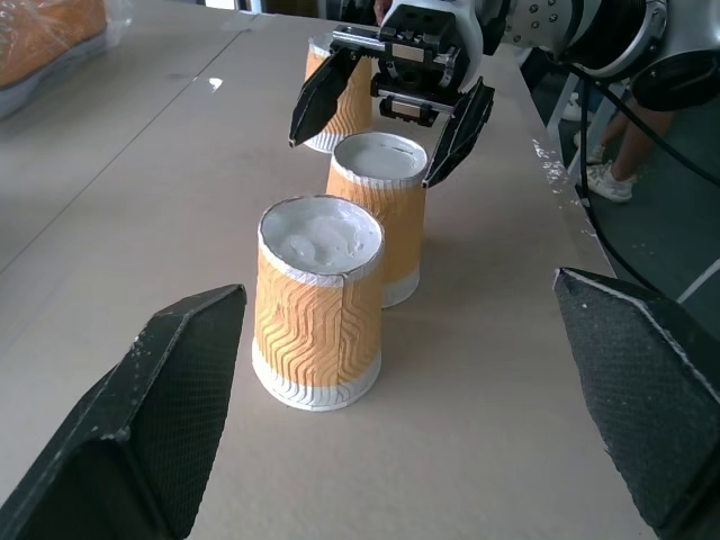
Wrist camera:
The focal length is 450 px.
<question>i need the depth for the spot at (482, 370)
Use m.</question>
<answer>Approximately 0.246 metres.</answer>
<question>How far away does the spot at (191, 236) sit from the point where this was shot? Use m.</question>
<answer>Approximately 0.305 metres.</answer>
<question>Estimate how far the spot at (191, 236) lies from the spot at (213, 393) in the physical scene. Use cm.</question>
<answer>Approximately 24.6 centimetres.</answer>
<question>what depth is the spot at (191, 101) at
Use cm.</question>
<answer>Approximately 44.5 centimetres.</answer>
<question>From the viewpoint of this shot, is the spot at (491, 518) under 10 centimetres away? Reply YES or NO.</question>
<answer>NO.</answer>
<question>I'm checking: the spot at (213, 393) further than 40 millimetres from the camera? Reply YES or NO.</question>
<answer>YES.</answer>
